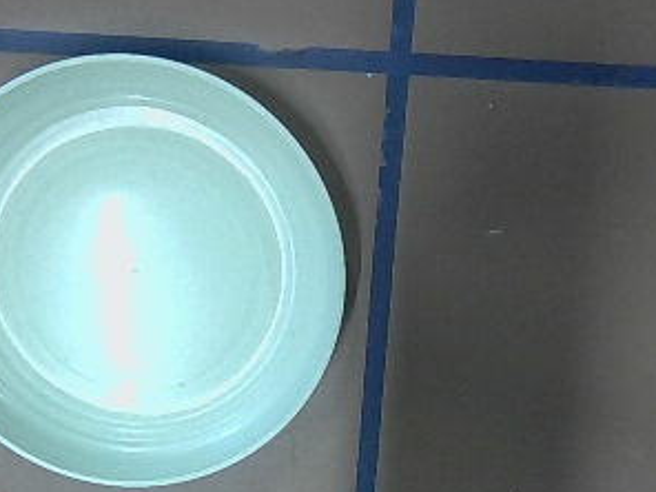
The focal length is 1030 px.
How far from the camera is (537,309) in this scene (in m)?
0.492

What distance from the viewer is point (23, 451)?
481 mm

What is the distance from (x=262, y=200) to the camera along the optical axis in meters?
0.483

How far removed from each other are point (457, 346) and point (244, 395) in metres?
0.105

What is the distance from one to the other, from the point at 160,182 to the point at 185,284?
0.161ft

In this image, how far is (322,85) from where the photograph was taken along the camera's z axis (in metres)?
0.484

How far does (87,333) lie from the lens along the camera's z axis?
0.488 m

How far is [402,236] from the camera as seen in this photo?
0.490 meters

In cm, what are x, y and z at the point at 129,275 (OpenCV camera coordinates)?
(-9.4, 1.4, 48.7)

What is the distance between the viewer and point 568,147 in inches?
19.16

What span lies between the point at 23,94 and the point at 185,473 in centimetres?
19.2

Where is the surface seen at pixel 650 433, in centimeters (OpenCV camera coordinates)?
(15.7, 9.1, 49.7)

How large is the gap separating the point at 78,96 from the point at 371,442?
21.4cm

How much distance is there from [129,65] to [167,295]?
4.22 inches

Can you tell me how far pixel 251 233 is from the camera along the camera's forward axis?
48.5 cm

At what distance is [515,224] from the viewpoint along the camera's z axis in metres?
0.489

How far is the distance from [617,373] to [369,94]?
17.9 centimetres

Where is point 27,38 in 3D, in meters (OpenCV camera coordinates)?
(-0.139, -0.095, 0.482)
